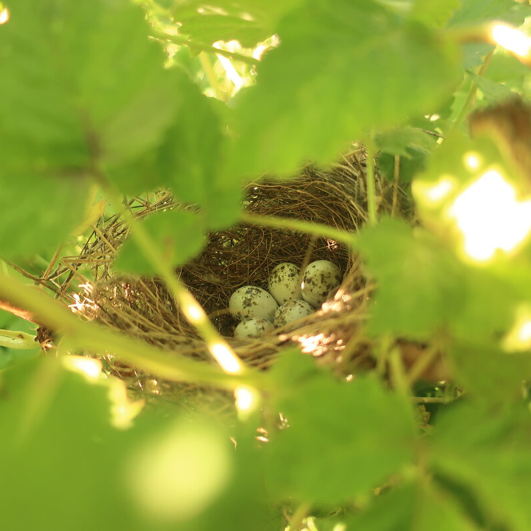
depth to the speckled egg near [252, 303] (centimetres): 27.9
sensor-to-white egg with brown spots near [320, 282] distance (centimetres): 26.4
real distance the speckled egg near [252, 303] to the surface at [430, 264] (centimetres): 17.2
the surface at [514, 240] depth estimate (centimetres): 10.7
the surface at [92, 81] depth value (centimetres): 11.4
the surface at [113, 433] distance to camera (centimetres): 10.7
the surface at [430, 264] z distance from camera (centimetres): 11.0
